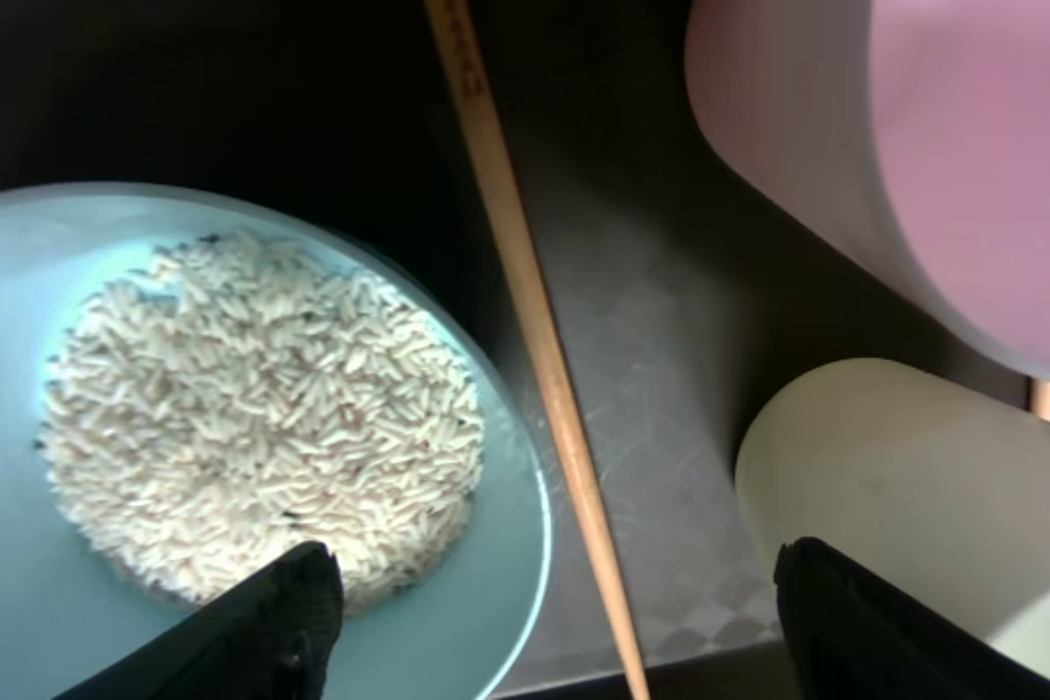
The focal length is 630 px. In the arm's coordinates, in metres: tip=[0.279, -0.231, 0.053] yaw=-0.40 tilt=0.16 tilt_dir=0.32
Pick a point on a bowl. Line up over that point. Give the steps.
Bowl: pixel (35, 613)
Where the gripper would land: (524, 438)
Gap right in the image ≈ -0.099 m
Gap up in the image ≈ -0.029 m
Image right, in the arm's axes = (cos(yaw), sin(yaw)) = (cos(-0.40), sin(-0.40)) = (0.921, -0.389)
Image up, in the arm's axes = (-sin(yaw), cos(yaw)) = (0.389, 0.921)
Move = gap right · image right + gap up · image up = -0.099 · (0.921, -0.389) + (-0.029) · (0.389, 0.921) = (-0.102, 0.012) m
New position = tip + move = (0.279, -0.231) + (-0.102, 0.012) = (0.177, -0.219) m
Length of the move = √((-0.102)² + 0.012²) = 0.103 m
Lined up before moving (within 0.02 m)? 0.103 ≥ 0.02, so no
